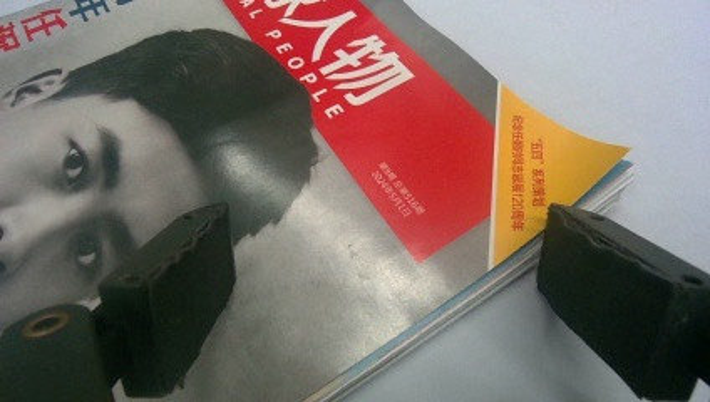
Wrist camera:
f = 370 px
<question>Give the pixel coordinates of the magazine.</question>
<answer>(352, 210)</answer>
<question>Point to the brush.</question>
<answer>I can't tell, because I don't see any brush.</answer>
